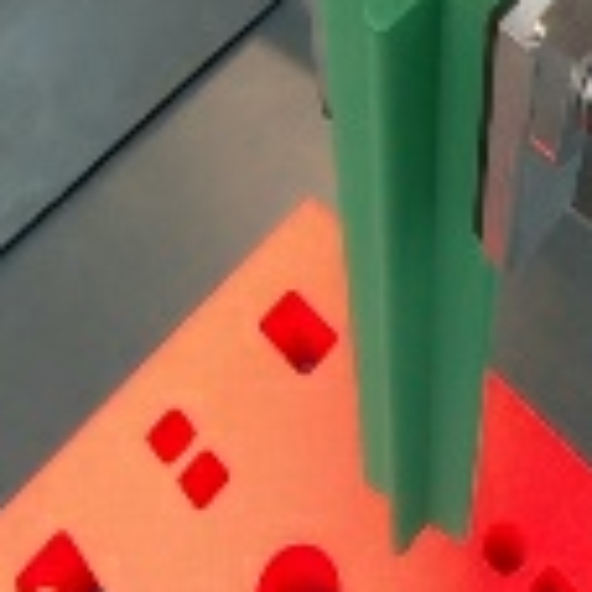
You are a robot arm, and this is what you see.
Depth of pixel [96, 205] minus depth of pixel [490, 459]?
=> From the viewpoint, pixel [96, 205] is farther than pixel [490, 459] by approximately 17.4 centimetres.
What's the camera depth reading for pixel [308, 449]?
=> The distance between the lens and pixel [308, 449] is 36.5 centimetres.
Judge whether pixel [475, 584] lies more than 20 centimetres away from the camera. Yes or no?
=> yes
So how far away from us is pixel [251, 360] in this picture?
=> In camera coordinates, pixel [251, 360] has a depth of 39.4 centimetres.
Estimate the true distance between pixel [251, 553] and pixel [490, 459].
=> The distance separating pixel [251, 553] and pixel [490, 459] is roughly 10.7 centimetres.
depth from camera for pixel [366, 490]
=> Pixel [366, 490] sits 35.2 centimetres from the camera.
